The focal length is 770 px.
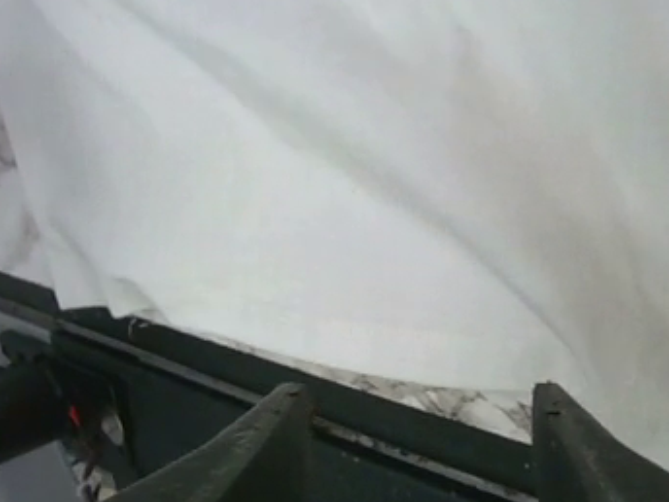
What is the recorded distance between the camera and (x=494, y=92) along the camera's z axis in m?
0.247

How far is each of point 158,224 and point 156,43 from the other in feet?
0.327

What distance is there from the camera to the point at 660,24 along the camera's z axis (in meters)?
0.200

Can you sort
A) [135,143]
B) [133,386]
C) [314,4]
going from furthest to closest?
1. [133,386]
2. [135,143]
3. [314,4]

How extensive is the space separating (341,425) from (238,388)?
8.5 cm

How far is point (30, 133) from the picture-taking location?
53.2 cm

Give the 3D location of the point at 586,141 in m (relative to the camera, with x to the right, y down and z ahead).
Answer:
(0.076, -0.034, 0.226)

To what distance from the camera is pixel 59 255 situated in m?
0.556

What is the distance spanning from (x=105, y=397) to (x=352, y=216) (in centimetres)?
31.2

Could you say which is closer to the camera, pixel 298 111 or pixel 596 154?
pixel 596 154

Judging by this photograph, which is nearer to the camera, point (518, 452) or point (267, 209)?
point (518, 452)

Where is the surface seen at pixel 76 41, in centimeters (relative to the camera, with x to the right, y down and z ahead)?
(-13.9, -11.4, 44.9)

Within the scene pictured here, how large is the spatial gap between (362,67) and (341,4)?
0.078ft

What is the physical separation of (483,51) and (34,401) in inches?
18.01

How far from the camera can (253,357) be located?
405mm

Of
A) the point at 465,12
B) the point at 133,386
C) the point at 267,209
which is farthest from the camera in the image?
the point at 133,386

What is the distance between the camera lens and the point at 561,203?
0.238 meters

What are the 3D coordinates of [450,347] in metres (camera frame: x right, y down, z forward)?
(0.045, 0.037, 0.291)

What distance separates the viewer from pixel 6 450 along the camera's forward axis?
56.6 cm

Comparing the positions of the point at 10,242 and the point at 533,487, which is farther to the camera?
the point at 10,242

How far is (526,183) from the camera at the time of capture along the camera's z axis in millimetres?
247

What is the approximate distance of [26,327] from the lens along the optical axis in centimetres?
65.0

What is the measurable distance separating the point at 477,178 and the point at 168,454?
13.29 inches
